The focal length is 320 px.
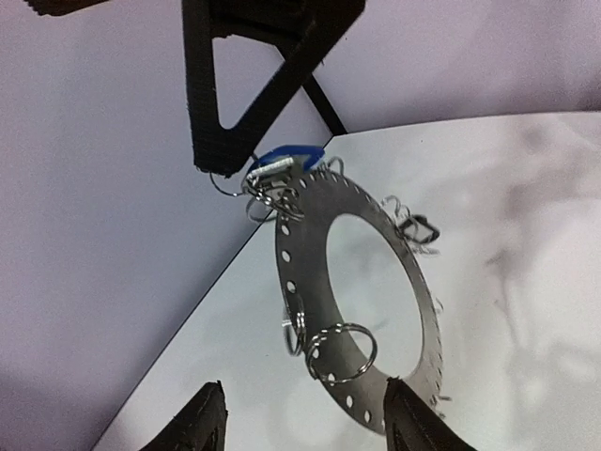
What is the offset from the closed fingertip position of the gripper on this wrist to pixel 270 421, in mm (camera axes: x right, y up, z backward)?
(-30, -194, -268)

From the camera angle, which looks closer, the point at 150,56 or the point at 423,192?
the point at 423,192

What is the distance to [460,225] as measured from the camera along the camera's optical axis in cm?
40.6

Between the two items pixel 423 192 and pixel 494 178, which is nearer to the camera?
pixel 494 178

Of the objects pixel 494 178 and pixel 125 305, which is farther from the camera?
pixel 125 305

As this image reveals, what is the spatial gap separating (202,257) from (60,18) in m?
0.596

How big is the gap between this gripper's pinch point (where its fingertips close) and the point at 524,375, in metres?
0.274

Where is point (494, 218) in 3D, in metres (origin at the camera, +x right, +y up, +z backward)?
(0.272, 0.011, -0.377)

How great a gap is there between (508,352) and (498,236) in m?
0.158

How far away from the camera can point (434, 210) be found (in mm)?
456

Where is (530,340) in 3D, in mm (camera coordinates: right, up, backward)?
(239, -115, -250)

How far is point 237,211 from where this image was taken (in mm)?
728

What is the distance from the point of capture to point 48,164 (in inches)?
18.08

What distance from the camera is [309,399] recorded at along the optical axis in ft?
1.167

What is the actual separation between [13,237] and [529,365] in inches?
30.02

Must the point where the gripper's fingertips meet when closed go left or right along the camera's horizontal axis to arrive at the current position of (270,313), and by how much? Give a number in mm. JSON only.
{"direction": "left", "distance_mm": 38}

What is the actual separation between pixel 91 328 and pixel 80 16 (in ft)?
2.035

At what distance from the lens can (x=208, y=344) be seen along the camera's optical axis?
0.537 metres

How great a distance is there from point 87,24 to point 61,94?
0.507 feet

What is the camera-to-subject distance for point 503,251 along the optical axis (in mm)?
337

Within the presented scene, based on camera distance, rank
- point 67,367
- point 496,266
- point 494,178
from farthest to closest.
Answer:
point 67,367
point 494,178
point 496,266

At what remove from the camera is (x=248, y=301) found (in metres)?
0.562

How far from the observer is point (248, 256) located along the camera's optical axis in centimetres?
66.4

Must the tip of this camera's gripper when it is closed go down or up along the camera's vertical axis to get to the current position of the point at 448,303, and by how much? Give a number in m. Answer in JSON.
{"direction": "down", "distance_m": 0.036}

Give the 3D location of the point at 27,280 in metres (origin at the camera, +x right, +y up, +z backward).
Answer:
(-0.485, -0.098, -0.446)

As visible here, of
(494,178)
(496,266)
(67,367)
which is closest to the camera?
(496,266)

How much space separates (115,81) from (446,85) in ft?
2.233
